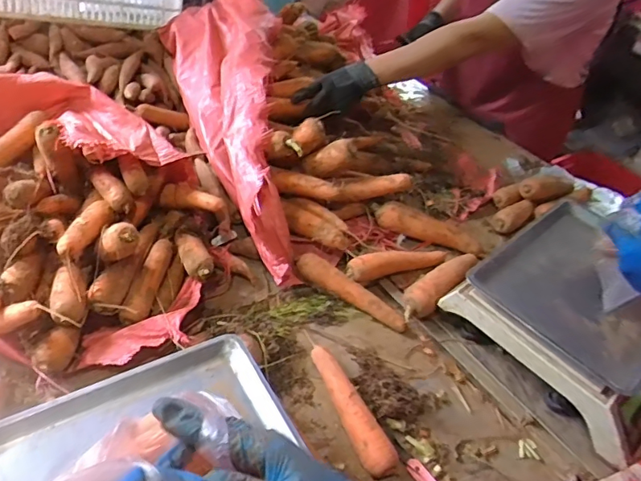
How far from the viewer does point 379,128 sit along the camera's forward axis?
126.5 cm

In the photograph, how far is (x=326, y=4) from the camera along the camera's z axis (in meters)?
2.030

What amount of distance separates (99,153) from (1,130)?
236 millimetres

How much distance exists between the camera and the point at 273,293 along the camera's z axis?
866 millimetres

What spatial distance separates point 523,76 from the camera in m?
1.283

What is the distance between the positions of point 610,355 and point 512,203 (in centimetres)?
45.2

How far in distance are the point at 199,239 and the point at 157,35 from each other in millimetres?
613

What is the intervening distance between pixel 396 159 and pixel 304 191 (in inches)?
11.72

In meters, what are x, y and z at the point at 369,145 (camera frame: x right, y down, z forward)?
(0.103, -0.210, 1.141)

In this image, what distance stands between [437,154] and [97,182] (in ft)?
2.623

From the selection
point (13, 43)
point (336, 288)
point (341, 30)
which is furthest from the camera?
point (341, 30)

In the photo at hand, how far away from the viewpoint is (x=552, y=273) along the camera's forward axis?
0.840m

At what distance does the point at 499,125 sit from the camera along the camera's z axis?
4.385 ft

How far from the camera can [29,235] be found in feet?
2.222

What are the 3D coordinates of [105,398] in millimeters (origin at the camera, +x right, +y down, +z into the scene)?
(-264, 194, 584)

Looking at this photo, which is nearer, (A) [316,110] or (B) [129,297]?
(B) [129,297]

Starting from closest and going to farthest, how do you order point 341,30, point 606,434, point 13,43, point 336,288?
1. point 606,434
2. point 336,288
3. point 13,43
4. point 341,30

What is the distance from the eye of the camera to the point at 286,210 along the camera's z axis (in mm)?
932

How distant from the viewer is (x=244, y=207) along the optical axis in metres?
0.876

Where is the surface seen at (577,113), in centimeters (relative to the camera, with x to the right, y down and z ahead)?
(65.4, -32.9, 139.7)

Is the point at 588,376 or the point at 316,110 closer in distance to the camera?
the point at 588,376

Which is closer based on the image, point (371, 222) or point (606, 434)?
point (606, 434)

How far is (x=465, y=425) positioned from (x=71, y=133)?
0.733 m
